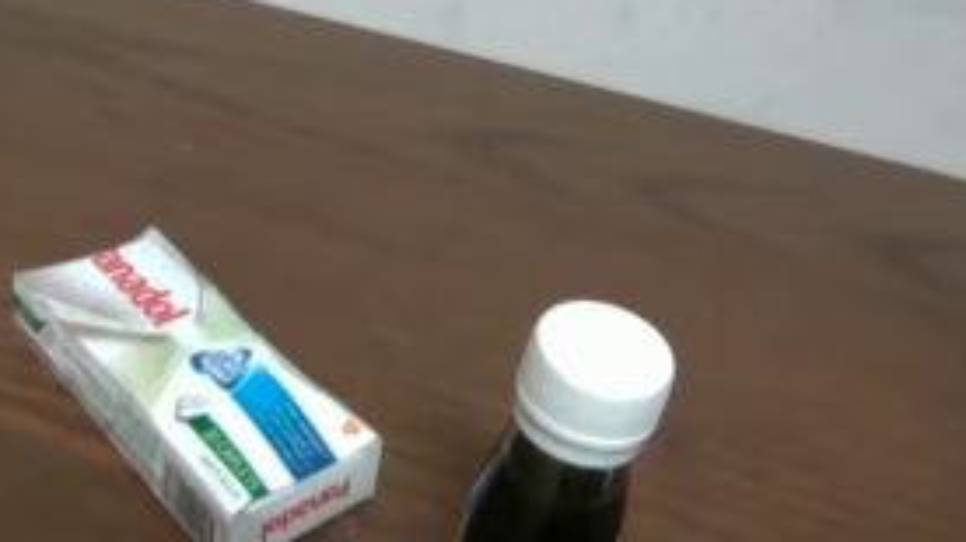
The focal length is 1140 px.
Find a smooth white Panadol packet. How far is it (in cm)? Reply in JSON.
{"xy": [250, 449], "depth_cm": 29.4}
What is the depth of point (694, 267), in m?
0.477
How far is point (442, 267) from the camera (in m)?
0.441
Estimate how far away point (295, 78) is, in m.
0.551
